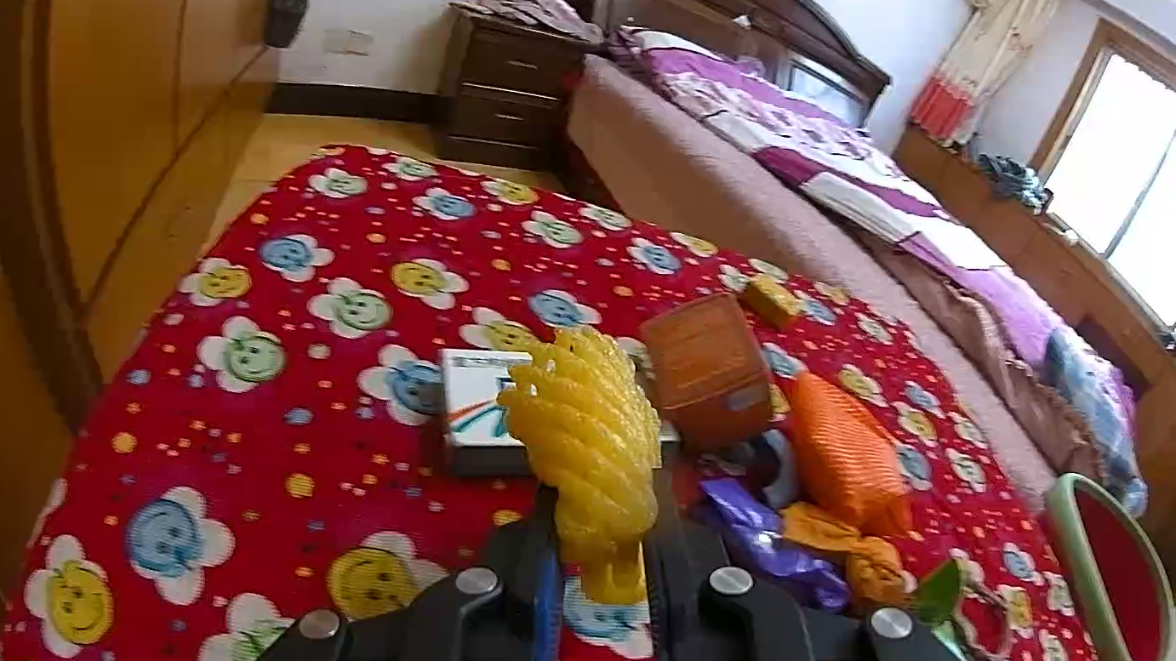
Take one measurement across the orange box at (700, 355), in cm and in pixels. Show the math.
Physical span ≈ 6.4 cm
Opposite edges: (682, 305), (732, 443)
Apparent span = sqrt((732 - 682)^2 + (443 - 305)^2) = 147 px
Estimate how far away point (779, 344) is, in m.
0.341
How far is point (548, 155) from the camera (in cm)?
179.1
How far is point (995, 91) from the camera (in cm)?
253.2
